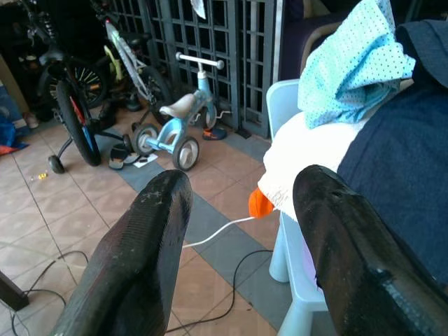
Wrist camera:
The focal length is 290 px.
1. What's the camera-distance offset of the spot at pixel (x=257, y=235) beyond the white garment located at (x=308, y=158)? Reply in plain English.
In this image, the spot at pixel (x=257, y=235) is behind the white garment located at (x=308, y=158) by roughly 68.8cm.
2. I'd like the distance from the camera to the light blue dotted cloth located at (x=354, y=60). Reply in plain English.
The range from the camera to the light blue dotted cloth located at (x=354, y=60) is 31.6cm.
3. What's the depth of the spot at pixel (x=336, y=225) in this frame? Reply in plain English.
The spot at pixel (x=336, y=225) is at a depth of 7.0cm.
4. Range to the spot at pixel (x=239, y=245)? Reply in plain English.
The image puts the spot at pixel (x=239, y=245) at a depth of 105.1cm.
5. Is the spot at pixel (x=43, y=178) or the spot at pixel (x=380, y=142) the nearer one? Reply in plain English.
Comparing the spot at pixel (x=43, y=178) with the spot at pixel (x=380, y=142), the nearer to the camera is the spot at pixel (x=380, y=142).
